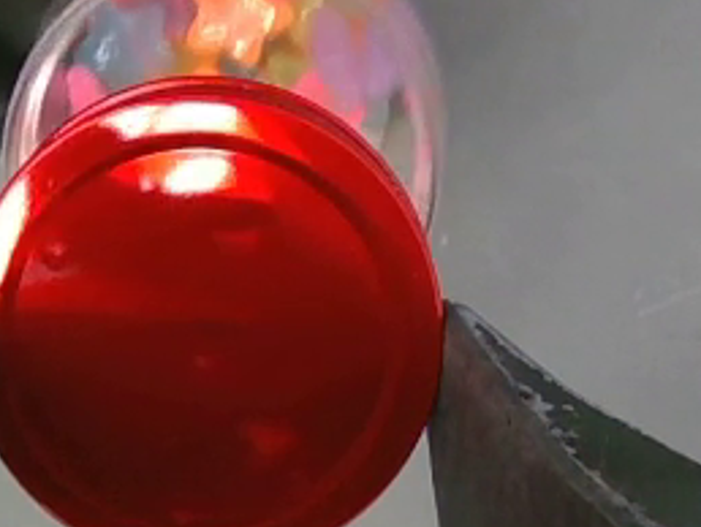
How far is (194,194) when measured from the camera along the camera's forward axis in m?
0.130

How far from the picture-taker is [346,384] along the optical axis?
0.137m

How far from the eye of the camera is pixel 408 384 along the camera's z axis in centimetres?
13.8

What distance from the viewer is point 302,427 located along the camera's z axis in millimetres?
138

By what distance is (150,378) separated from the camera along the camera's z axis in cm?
13.5

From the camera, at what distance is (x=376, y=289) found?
0.439 ft

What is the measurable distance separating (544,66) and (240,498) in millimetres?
168

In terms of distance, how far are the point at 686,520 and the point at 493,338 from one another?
5.2cm

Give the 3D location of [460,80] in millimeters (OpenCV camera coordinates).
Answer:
(28, -47, 273)

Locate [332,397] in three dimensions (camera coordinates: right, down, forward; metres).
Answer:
(-0.003, 0.017, 0.137)

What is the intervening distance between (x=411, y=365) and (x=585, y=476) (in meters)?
0.047

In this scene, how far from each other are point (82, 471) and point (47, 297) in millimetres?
24

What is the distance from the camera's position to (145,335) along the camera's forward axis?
5.26 inches

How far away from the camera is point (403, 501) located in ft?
1.014

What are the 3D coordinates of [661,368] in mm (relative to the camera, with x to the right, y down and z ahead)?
(83, 28, 301)

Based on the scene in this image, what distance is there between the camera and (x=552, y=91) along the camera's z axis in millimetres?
276

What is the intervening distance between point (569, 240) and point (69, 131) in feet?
0.604
